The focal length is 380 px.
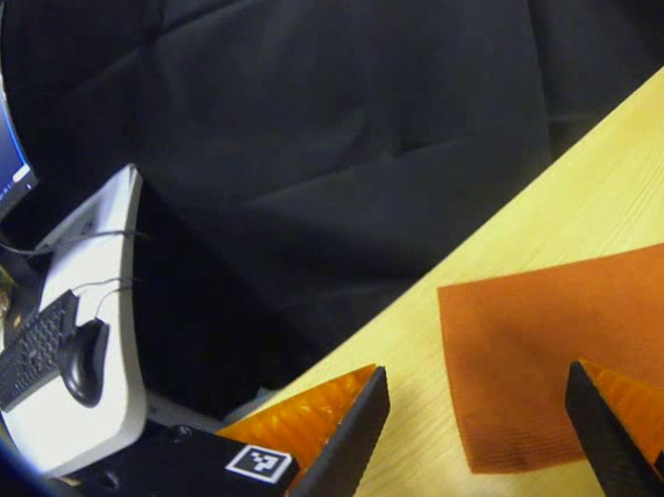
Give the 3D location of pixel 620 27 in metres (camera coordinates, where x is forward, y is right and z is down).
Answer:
(0.315, 0.367, -0.365)

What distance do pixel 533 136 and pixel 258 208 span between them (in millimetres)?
515

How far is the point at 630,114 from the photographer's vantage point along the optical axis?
0.861ft

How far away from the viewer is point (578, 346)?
6.04 inches

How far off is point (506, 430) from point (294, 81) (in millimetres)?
552

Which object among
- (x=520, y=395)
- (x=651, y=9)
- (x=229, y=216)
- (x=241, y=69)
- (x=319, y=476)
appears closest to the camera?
(x=319, y=476)

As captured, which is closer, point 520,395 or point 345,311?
point 520,395

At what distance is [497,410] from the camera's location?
0.503 feet

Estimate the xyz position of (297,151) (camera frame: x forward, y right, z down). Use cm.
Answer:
(60.6, -6.6, -17.8)

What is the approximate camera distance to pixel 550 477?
11.7 cm

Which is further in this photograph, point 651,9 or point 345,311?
point 345,311

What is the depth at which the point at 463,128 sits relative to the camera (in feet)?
1.723

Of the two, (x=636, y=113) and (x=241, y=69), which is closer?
(x=636, y=113)

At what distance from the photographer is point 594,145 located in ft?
0.824

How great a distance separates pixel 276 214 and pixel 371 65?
1.165 feet

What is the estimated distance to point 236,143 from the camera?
2.005 feet

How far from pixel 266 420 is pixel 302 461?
0.026 metres

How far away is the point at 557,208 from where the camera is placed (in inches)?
8.77

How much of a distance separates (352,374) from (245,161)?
563 mm

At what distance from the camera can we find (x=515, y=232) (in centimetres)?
22.5

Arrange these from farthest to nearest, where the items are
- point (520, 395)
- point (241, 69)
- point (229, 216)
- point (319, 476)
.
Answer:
point (229, 216) → point (241, 69) → point (520, 395) → point (319, 476)

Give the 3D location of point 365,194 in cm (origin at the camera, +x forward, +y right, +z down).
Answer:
(64.9, 5.8, -10.7)

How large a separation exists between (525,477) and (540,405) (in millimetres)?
43
